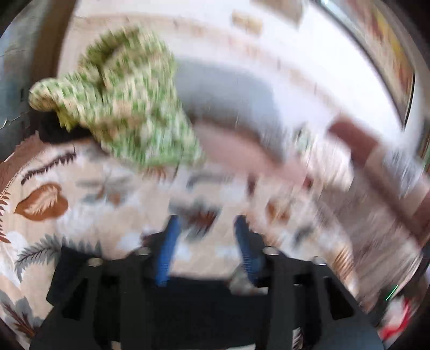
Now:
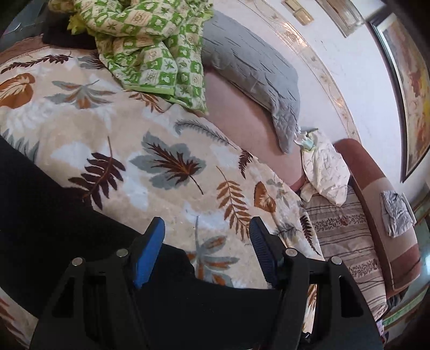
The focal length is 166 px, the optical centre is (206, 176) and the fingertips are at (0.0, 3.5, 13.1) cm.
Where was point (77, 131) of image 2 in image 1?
[126, 226]
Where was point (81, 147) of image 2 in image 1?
[133, 235]
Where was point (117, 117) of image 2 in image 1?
[145, 200]
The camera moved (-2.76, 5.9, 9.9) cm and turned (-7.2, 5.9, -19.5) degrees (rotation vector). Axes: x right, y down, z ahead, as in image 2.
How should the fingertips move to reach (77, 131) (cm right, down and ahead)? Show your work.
Same point in image 1: (126, 226)
Lens distortion: too large to triangulate
Depth by eye ≈ 16.0 cm
Right of the camera ≈ -16.6 cm
Down from the camera ≈ -5.7 cm
From the fingertips = (right, down, depth) - fingertips = (-16.6, -5.7, 16.0) - (0.0, 3.5, 13.1) = (-16.6, -9.2, 2.9) cm
Between the fingers? no
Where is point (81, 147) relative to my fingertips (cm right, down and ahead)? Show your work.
Same point in image 1: (133, 235)
Lens distortion: too large to triangulate
Depth by eye ≈ 16.7 cm
Right of the camera ≈ -16.3 cm
Down from the camera ≈ -3.6 cm
From the fingertips = (right, down, depth) - fingertips = (-16.3, -3.6, 16.7) - (0.0, 3.5, 13.1) = (-16.3, -7.1, 3.6) cm
Between the fingers? no
